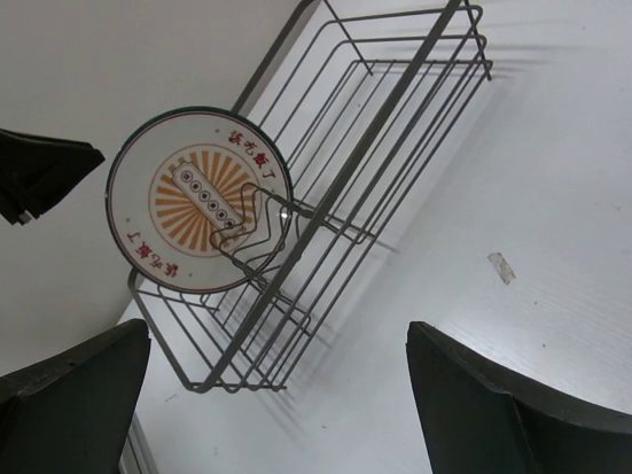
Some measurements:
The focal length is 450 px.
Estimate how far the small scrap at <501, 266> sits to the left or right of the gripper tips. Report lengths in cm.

Right 16.5 cm.

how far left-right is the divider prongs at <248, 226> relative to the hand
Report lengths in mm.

Left 42 mm.

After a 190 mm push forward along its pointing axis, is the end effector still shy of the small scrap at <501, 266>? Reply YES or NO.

NO.

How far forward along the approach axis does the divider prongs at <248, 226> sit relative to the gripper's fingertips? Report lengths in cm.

25.2 cm.

